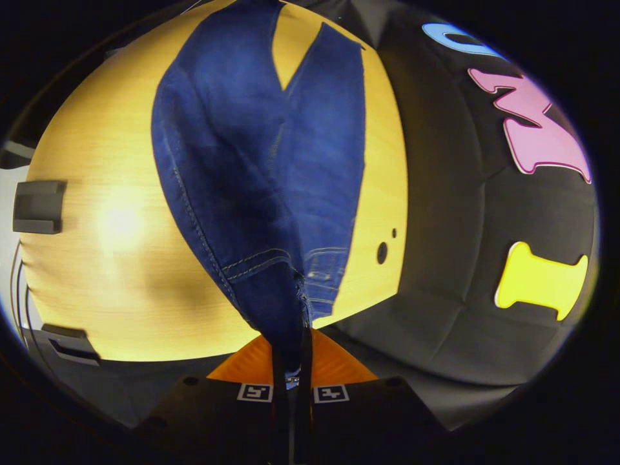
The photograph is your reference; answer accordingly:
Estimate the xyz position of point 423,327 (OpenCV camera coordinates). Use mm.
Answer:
(331, 300, 469)

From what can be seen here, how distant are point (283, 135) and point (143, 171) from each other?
0.598 ft

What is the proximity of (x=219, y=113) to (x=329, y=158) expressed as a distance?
0.19 metres

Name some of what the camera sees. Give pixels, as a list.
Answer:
- waistband (279,284)

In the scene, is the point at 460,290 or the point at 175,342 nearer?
the point at 175,342

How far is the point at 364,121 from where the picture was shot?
1.256ft

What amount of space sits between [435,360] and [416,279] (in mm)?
292

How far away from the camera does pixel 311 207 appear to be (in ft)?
0.98

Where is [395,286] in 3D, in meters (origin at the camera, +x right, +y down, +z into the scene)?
(0.251, 0.174, 0.547)

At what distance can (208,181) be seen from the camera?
18.6cm

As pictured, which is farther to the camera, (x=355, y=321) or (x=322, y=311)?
(x=355, y=321)

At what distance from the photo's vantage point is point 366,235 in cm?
41.7

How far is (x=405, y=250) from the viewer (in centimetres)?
55.7

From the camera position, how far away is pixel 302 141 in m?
0.28

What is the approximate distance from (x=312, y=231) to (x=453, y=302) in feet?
1.41

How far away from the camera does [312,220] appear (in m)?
0.30

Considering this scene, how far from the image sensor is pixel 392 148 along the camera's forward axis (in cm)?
47.6

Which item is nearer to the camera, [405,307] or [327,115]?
[327,115]
